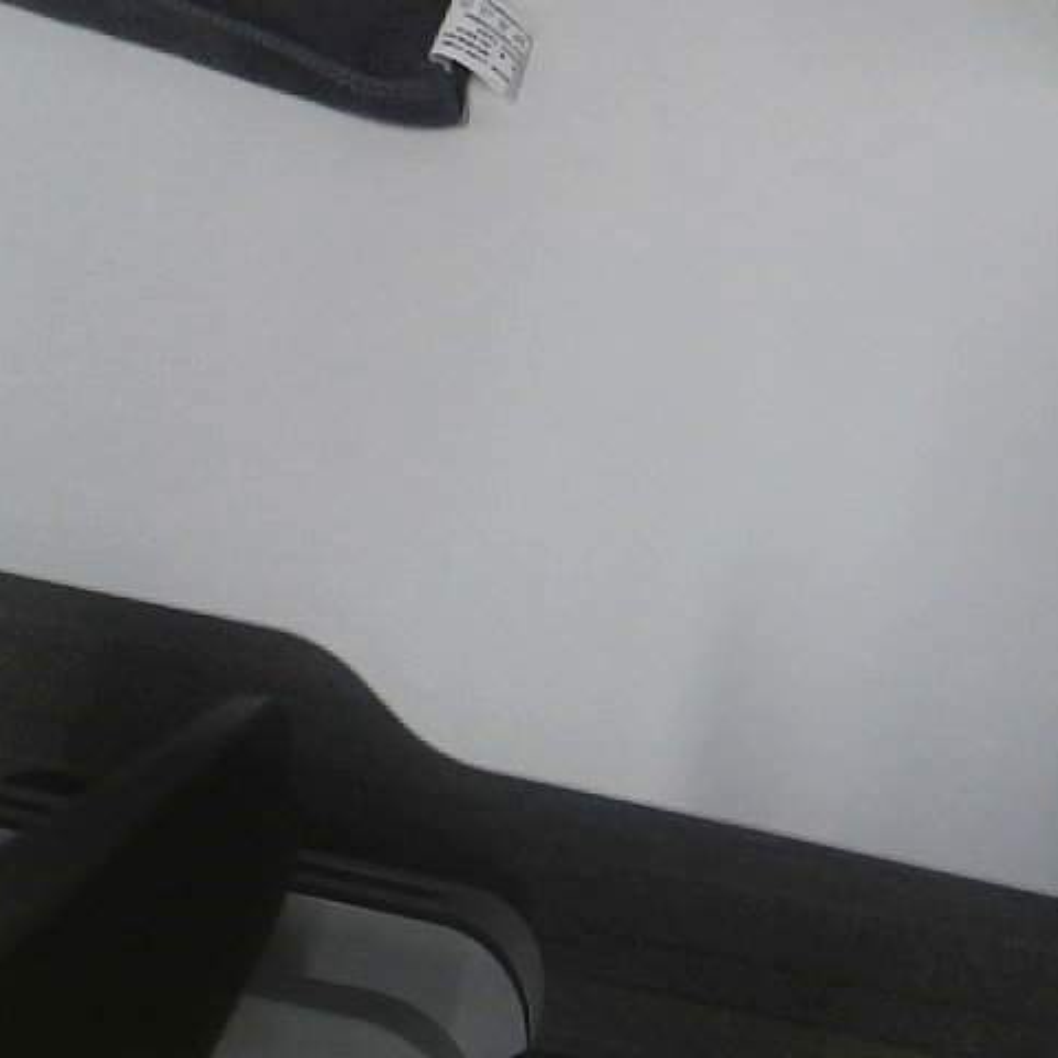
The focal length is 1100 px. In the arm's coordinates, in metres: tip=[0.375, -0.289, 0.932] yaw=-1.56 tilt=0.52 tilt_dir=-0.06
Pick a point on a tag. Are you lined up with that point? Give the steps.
Tag: pixel (483, 42)
Spot straight below the gripper: (640, 710)
Gap right in the image ≈ -0.048 m
Gap up in the image ≈ 0.193 m
Image right, in the arm's axes = (cos(yaw), sin(yaw)) = (cos(-1.56), sin(-1.56)) = (0.011, -1.000)
Image up, in the arm's axes = (-sin(yaw), cos(yaw)) = (1.000, 0.011)
Move = gap right × image right + gap up × image up = -0.048 × (0.011, -1.000) + 0.193 × (1.000, 0.011) = (0.192, 0.050) m
New position = tip + move = (0.375, -0.289) + (0.192, 0.050) = (0.567, -0.239) m
Length of the move = √(0.192² + 0.050²) = 0.198 m
Lined up (within 0.02 m)? 0.198 ≥ 0.02, so no
